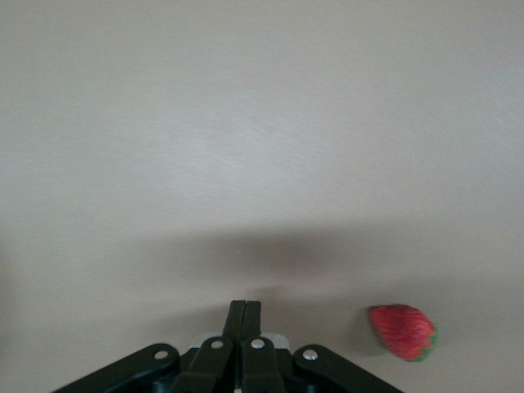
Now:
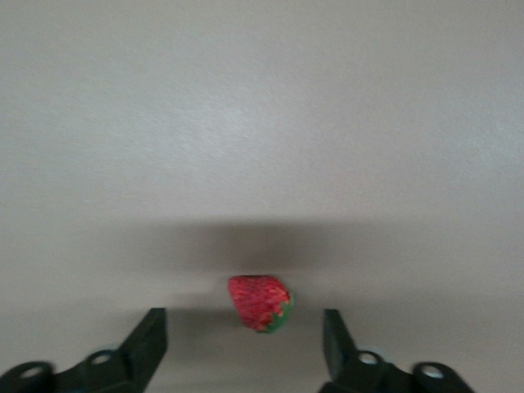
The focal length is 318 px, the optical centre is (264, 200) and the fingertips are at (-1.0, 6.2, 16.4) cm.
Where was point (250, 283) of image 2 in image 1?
[395, 318]
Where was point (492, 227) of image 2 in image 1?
out of view
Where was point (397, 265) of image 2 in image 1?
out of view
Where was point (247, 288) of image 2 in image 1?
[393, 323]
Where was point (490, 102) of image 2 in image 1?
out of view
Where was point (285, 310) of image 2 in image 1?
[433, 343]
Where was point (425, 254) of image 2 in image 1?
out of view
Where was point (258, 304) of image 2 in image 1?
[406, 338]
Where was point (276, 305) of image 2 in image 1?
[424, 338]
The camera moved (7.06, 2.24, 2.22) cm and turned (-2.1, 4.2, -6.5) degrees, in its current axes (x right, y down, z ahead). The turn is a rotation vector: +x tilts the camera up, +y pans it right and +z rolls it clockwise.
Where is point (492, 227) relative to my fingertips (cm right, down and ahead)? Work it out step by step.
Match in image 1: out of view, so can't triangulate
Depth by eye ≈ 20.1 cm
Right of the camera ≈ 14.6 cm
Down from the camera ≈ 1.7 cm
Offset = (right, down, depth) − fingertips = (14.6, 1.7, 20.1) − (-1.0, 6.2, 16.4) = (15.6, -4.5, 3.7) cm
Is that point where the fingertips would close? no
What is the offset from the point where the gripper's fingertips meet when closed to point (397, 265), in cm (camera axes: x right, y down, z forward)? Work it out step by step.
Match in image 1: out of view, so can't triangulate
Depth by eye ≈ 19.9 cm
Right of the camera = (x − centre x) × depth ÷ focal length = (397 − 264) × 19.9 ÷ 318 = 8.3 cm
Down from the camera = (y − centre y) × depth ÷ focal length = (265 − 200) × 19.9 ÷ 318 = 4.1 cm
Offset = (right, down, depth) − fingertips = (8.3, 4.1, 19.9) − (-1.0, 6.2, 16.4) = (9.3, -2.1, 3.5) cm
Is that point where the fingertips would close? no
